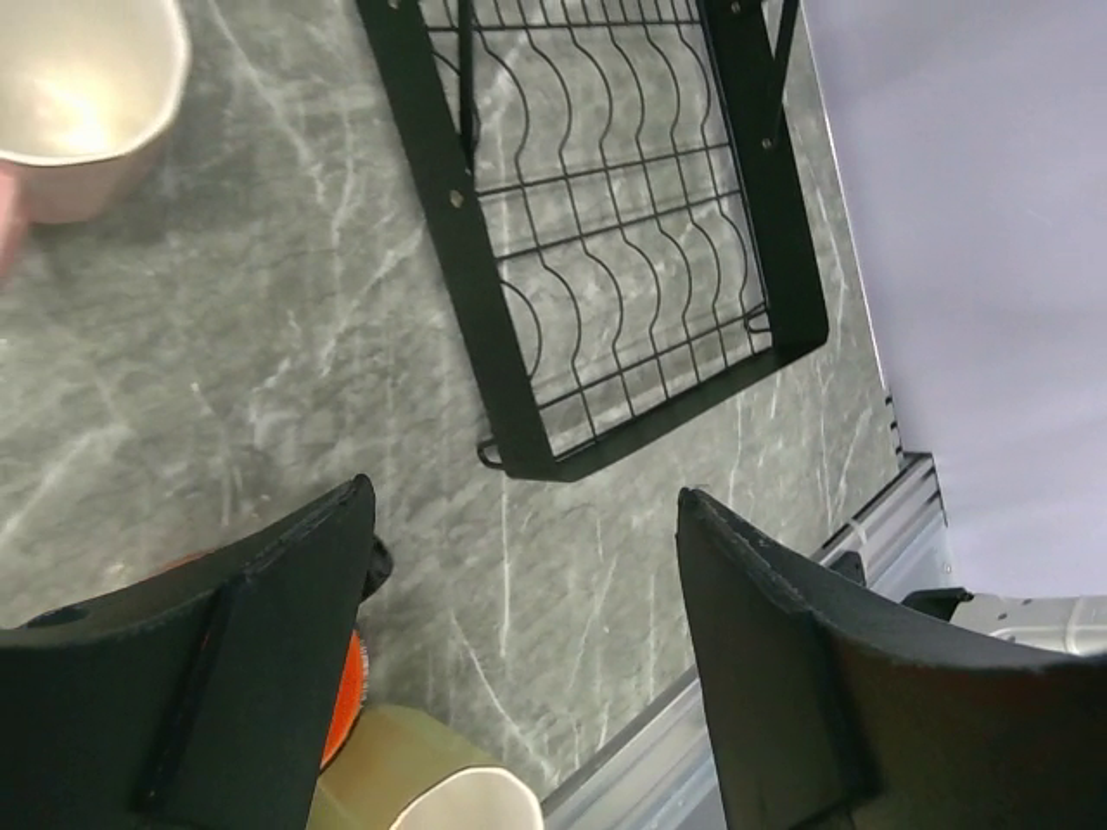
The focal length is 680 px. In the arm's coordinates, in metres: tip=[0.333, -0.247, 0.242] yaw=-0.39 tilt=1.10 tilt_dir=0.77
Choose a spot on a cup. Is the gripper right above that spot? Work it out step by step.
Cup: pixel (94, 70)
Going straight down, the gripper lands at: (257, 481)
Gap right in the picture ≈ -0.079 m
Gap up in the picture ≈ 0.168 m
Picture right, in the arm's axes = (cos(yaw), sin(yaw)) = (cos(-0.39), sin(-0.39)) = (0.925, -0.380)
Picture up, in the arm's axes = (-sin(yaw), cos(yaw)) = (0.380, 0.925)
Move = gap right × picture right + gap up × picture up = -0.079 × (0.925, -0.380) + 0.168 × (0.380, 0.925) = (-0.009, 0.185) m
New position = tip + move = (0.333, -0.247) + (-0.009, 0.185) = (0.324, -0.062) m
Distance to move = √((-0.009)² + 0.185²) = 0.185 m
Lined up (within 0.02 m)? 0.185 ≥ 0.02, so no
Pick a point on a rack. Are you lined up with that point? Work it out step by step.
Rack: pixel (597, 146)
Going straight down, the gripper lands at: (257, 481)
Gap right in the picture ≈ 0.207 m
Gap up in the picture ≈ 0.229 m
Picture right, in the arm's axes = (cos(yaw), sin(yaw)) = (cos(-0.39), sin(-0.39)) = (0.925, -0.380)
Picture up, in the arm's axes = (-sin(yaw), cos(yaw)) = (0.380, 0.925)
Move = gap right × picture right + gap up × picture up = 0.207 × (0.925, -0.380) + 0.229 × (0.380, 0.925) = (0.278, 0.133) m
New position = tip + move = (0.333, -0.247) + (0.278, 0.133) = (0.611, -0.114) m
Distance to move = √(0.278² + 0.133²) = 0.308 m
Lined up (within 0.02 m)? 0.308 ≥ 0.02, so no
